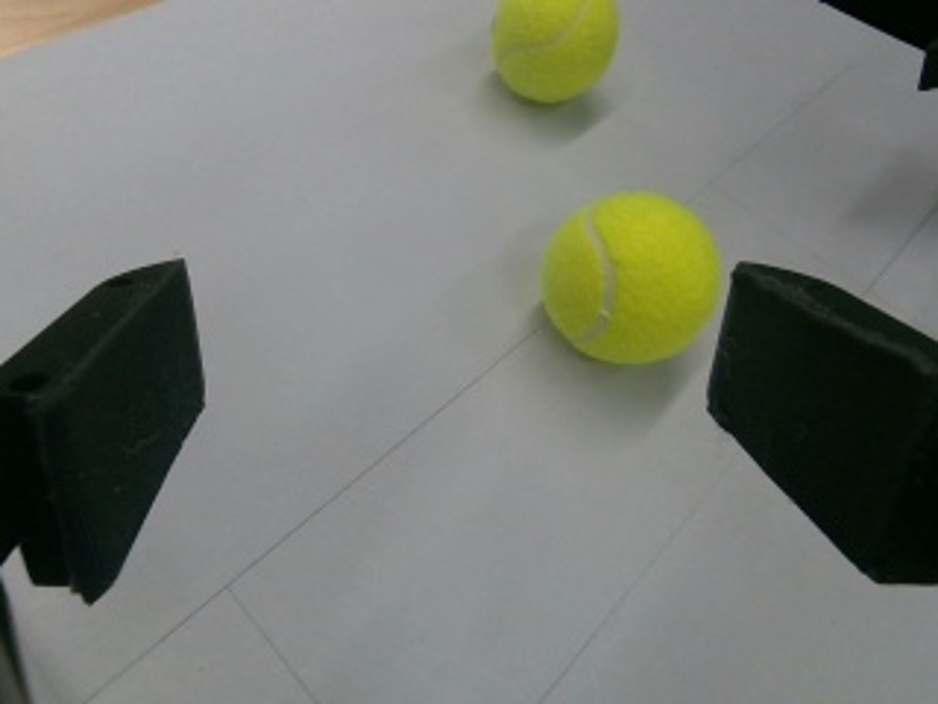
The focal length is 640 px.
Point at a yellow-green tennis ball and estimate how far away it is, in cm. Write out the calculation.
Pixel: (555, 36)
Edges: (493, 51), (614, 51)
Apparent size = 614 − 493 = 121 px
True size ≈ 6.1 cm
Depth = focal length × true size ÷ apparent size = 640 × 6.1 ÷ 121 = 32.3 cm
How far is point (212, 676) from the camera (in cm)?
18.8
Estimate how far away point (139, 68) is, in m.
0.34
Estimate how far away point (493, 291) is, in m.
0.28
